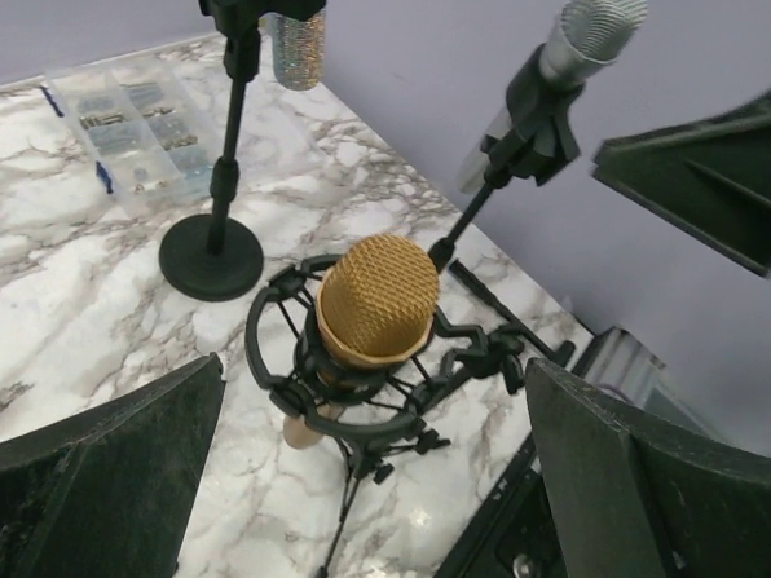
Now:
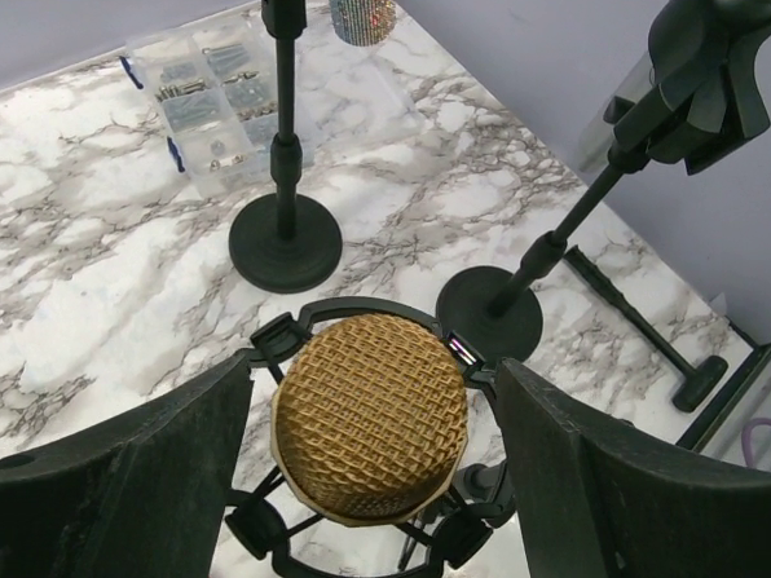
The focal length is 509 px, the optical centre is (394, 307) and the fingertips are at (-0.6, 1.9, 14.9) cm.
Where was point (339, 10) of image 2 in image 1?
[282, 63]
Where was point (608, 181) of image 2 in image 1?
[485, 195]
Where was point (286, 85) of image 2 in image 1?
[234, 116]
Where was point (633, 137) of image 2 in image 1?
[500, 161]
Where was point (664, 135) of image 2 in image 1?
[520, 159]
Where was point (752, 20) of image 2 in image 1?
[565, 90]
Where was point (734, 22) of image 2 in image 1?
[555, 91]
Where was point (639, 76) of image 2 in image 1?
[501, 122]
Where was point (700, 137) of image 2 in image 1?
[542, 160]
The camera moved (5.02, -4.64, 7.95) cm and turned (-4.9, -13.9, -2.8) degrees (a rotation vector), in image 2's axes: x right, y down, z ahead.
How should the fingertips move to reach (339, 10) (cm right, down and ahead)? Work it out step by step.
Same point in image 1: (282, 63)
Lens distortion: small
With the camera's turn undone = (282, 63) rotated by (4.9, 13.9, 2.8) degrees = (418, 10)
Shift in x = 418 - 339 = 79 px
Pixels from centre = 418 - 394 = 24 px
Depth = (focal length × move right - pixels from centre × move ahead) / shift = (509 × 5.02 - 24 × 7.95) / 79 = (2555.18 - 190.8) / 79 = 2364.38 / 79 = 29.9 cm
Right of the camera ≈ -3.3 cm
Down from the camera ≈ -17.6 cm
From the fingertips = (right, down, depth) - fingertips = (-3.3, -17.6, 29.9) - (-0.6, 1.9, 14.9) = (-2.7, -19.5, 15.0) cm
If I closed now, would that point be between the fingertips? no
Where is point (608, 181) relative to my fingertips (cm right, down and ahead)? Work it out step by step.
Same point in image 1: (485, 195)
Lens distortion: small
With the camera's turn undone = (485, 195) rotated by (4.9, 13.9, 2.8) degrees = (632, 145)
Shift in y = 145 - 181 = -36 px
Pixels from centre = 145 - 307 = -162 px
Depth = (focal length × move down - pixels from centre × move ahead) / shift = (509 × (-4.64) - (-162) × 7.95) / (-36) = (-2361.76 - (-1287.9)) / (-36) = -1073.86 / (-36) = 29.8 cm
Right of the camera = (x - centre x) × depth / focal length = (608 - 394) × 29.8 / 509 = 12.5 cm
Down from the camera = (y - centre y) × depth / focal length = (181 - 307) × 29.8 / 509 = -7.4 cm
From the fingertips = (right, down, depth) - fingertips = (12.5, -7.4, 29.8) - (-0.6, 1.9, 14.9) = (13.1, -9.3, 14.9) cm
If I closed now, would that point be between the fingertips? no
